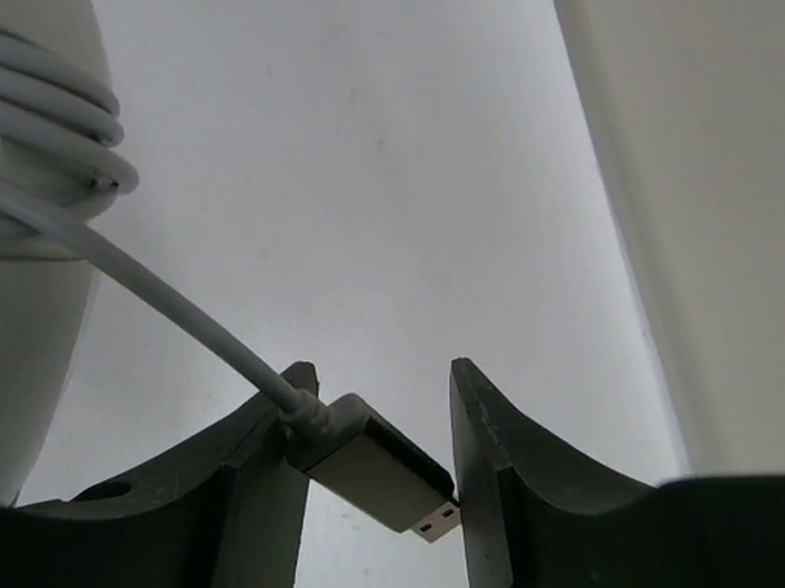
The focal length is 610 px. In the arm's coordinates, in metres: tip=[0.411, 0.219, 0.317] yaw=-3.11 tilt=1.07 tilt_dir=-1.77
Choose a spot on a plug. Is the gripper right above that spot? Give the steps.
Plug: pixel (373, 465)
Going straight down, the gripper lands at: (236, 384)
Error right in the image: about -0.012 m (measured parallel to the ground, though from here the point appears right of the landing spot)
Error up in the image: about -0.018 m
Image right, in the arm's axes = (cos(yaw), sin(yaw)) = (cos(-3.11), sin(-3.11)) = (-1.000, -0.032)
Image up, in the arm's axes = (-sin(yaw), cos(yaw)) = (0.032, -1.000)
Move = error right * image right + error up * image up = -0.012 * (-1.000, -0.032) + (-0.018) * (0.032, -1.000) = (0.011, 0.018) m
Goal = tip + move = (0.411, 0.219) + (0.011, 0.018) = (0.422, 0.237) m
Distance to move = sqrt(0.011^2 + 0.018^2) = 0.021 m
Lined up (within 0.02 m)? 0.021 >= 0.02, so no
